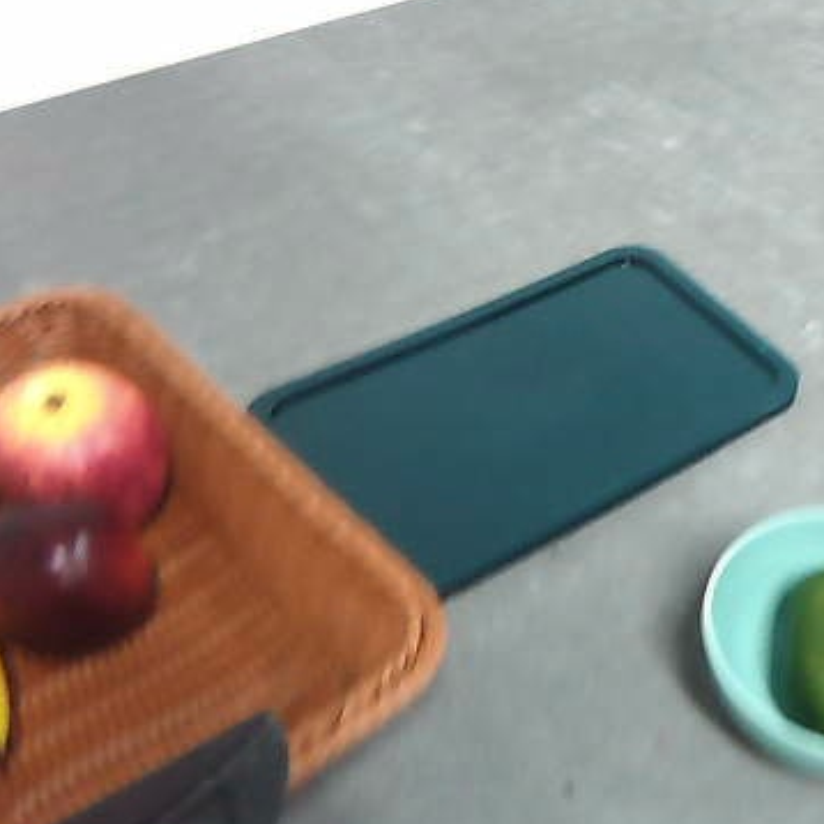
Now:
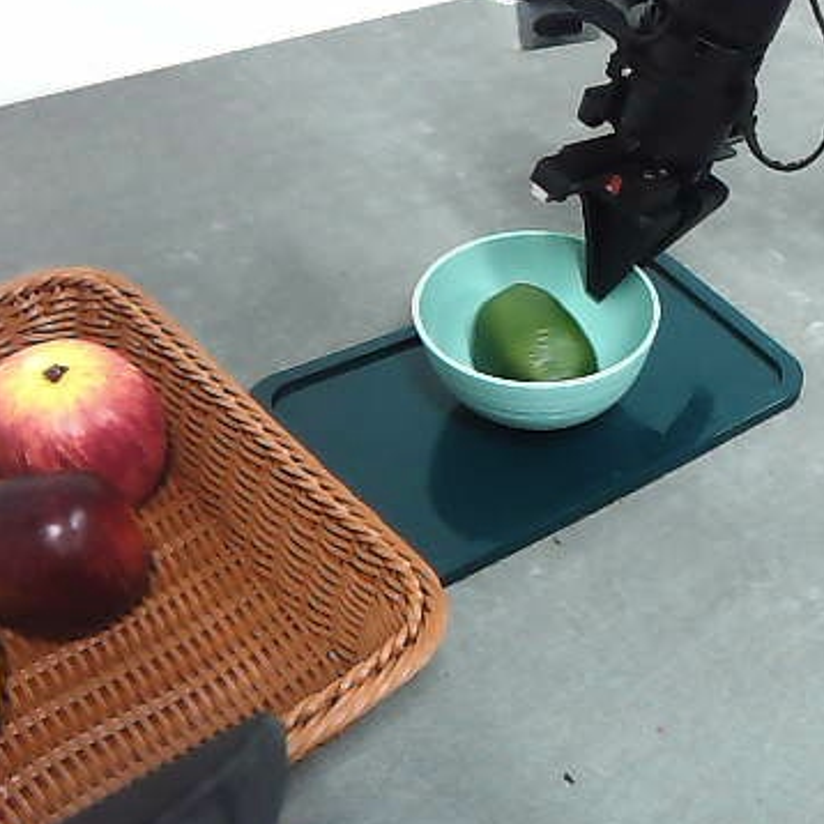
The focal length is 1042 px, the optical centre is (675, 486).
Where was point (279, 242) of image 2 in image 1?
[276, 249]
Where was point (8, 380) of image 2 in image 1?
[8, 409]
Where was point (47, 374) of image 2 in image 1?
[46, 403]
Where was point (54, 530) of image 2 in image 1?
[58, 560]
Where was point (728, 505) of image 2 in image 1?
[725, 511]
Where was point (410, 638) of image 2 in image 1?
[410, 657]
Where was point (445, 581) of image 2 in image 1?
[444, 594]
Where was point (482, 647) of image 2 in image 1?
[482, 660]
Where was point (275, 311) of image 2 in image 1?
[273, 321]
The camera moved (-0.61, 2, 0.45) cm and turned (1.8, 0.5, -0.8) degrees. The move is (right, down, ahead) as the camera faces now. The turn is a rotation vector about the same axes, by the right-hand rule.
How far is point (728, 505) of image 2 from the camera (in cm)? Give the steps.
Match in image 1: (725, 511)
Lens distortion: small
With the camera's turn undone = (725, 511) rotated by (-1.8, -0.5, 0.8) degrees = (715, 544)
Parallax in y = 544 - 505 = 39 px
Pixels from centre = 544 - 486 = 58 px
Depth = (focal length × move down - pixels from centre × move ahead) / parallax = (1042 × 2 - 58 × 0.45) / 39 = (2084 - 26.1) / 39 = 2057.9 / 39 = 52.8 cm
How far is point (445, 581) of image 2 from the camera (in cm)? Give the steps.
Match in image 1: (444, 594)
Lens distortion: small
With the camera's turn undone = (444, 594) rotated by (-1.8, -0.5, 0.8) degrees = (432, 624)
Parallax in y = 624 - 581 = 43 px
Pixels from centre = 624 - 486 = 138 px
Depth = (focal length × move down - pixels from centre × move ahead) / parallax = (1042 × 2 - 138 × 0.45) / 43 = (2084 - 62.1) / 43 = 2021.9 / 43 = 47.0 cm
